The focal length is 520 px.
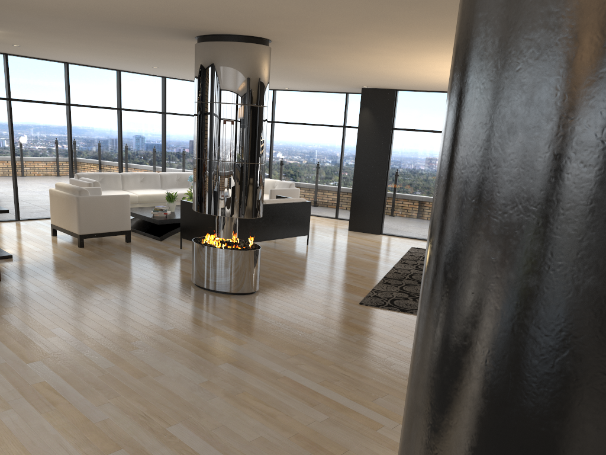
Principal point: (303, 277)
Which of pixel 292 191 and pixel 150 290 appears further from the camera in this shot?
pixel 292 191

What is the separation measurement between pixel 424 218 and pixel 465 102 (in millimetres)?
9373

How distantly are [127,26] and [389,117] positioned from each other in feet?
18.7

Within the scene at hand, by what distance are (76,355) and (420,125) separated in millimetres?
7659

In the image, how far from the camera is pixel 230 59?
17.4 ft

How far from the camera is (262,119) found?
5.53 meters

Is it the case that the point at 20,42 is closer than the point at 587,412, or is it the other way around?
the point at 587,412

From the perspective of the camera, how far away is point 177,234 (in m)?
8.99

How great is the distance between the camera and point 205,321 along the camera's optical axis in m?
5.10

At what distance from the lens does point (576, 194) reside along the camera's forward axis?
0.85m

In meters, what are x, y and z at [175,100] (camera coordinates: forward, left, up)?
(10.92, 2.67, 3.70)

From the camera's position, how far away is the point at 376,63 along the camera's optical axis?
21.5 ft

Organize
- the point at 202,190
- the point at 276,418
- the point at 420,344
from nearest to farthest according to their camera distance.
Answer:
1. the point at 420,344
2. the point at 276,418
3. the point at 202,190

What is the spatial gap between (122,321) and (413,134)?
689cm

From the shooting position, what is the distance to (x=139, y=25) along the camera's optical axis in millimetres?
5103

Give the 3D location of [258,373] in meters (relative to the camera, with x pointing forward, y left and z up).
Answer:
(4.10, 0.35, -0.75)

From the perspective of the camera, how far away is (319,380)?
13.3ft

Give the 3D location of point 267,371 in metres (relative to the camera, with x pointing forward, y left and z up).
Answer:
(4.14, 0.28, -0.75)

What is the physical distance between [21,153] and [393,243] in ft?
22.1

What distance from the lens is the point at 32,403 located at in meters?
3.44

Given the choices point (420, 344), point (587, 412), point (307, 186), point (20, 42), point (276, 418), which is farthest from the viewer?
point (307, 186)

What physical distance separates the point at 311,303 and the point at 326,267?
170cm

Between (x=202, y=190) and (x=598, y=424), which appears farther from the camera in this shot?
(x=202, y=190)
